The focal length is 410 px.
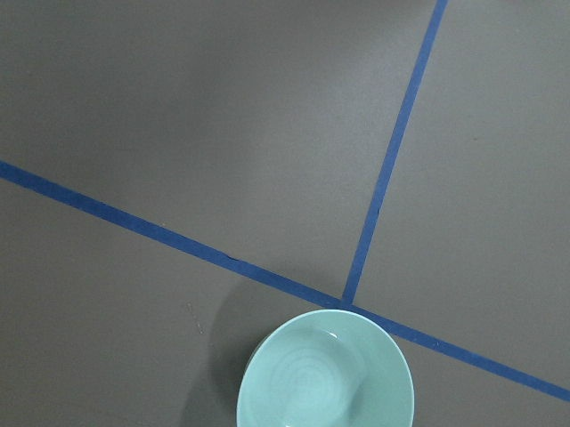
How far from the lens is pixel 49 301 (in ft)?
0.902

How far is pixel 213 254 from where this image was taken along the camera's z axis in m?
0.314

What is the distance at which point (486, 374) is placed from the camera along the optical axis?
34.5 centimetres

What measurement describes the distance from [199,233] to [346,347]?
13.9 cm

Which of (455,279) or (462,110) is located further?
(462,110)

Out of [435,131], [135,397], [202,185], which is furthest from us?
[435,131]

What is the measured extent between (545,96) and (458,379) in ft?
0.978

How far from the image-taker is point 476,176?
1.260ft

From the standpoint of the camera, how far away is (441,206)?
37.0 centimetres

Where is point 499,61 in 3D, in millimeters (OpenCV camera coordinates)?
(217, -156, 418)

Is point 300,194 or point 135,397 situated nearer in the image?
point 135,397

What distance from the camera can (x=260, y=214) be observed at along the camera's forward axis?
1.083 feet

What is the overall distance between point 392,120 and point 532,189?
0.505ft

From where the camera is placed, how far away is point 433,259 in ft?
1.173

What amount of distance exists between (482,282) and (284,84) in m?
0.245

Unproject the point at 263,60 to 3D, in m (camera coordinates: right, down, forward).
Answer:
(-0.019, -0.134, 0.356)

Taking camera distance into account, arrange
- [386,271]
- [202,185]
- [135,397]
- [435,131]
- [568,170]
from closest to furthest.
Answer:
[135,397]
[202,185]
[386,271]
[435,131]
[568,170]

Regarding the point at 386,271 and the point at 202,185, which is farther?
the point at 386,271

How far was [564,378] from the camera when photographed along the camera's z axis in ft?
1.186

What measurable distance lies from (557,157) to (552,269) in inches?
4.49

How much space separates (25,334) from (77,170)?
0.376ft

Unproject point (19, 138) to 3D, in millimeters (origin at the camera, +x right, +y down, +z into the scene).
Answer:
(-184, -53, 286)

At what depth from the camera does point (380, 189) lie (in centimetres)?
35.6
